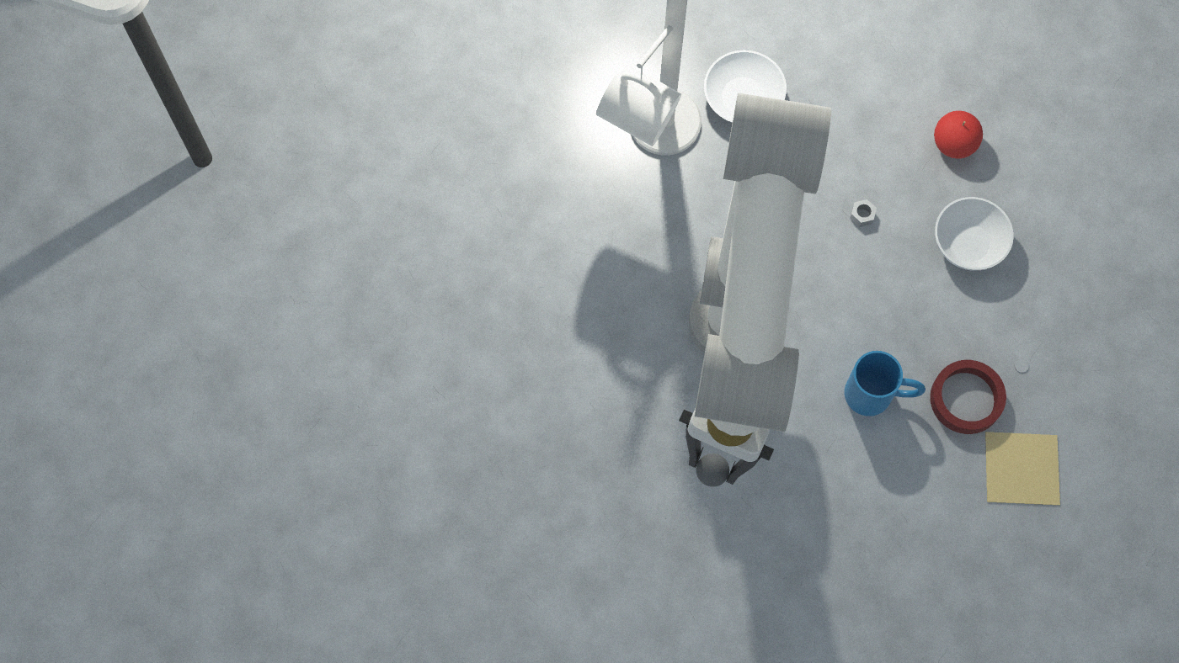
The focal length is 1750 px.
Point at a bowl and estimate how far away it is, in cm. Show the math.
Position in the image: (973, 233)
Edges: (946, 206), (1001, 261)
Span in pixels = sqrt((1001 - 946)**2 + (261 - 206)**2) = 78 px
Physical span ~ 10.8 cm
Distance from the camera = focal length * physical span / span in pixels = 1750 * 10.8 / 78 = 242.3 cm
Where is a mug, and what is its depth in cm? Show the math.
Position in the image: (637, 104)
Edges: (607, 87), (668, 121)
Span in pixels = sqrt((668 - 607)**2 + (121 - 87)**2) = 70 px
Physical span ~ 9.0 cm
Distance from the camera = focal length * physical span / span in pixels = 1750 * 9.0 / 70 = 225.0 cm
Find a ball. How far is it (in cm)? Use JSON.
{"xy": [712, 469], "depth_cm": 206.5}
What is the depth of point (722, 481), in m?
2.076
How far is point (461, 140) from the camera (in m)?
2.523
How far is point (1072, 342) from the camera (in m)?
2.427
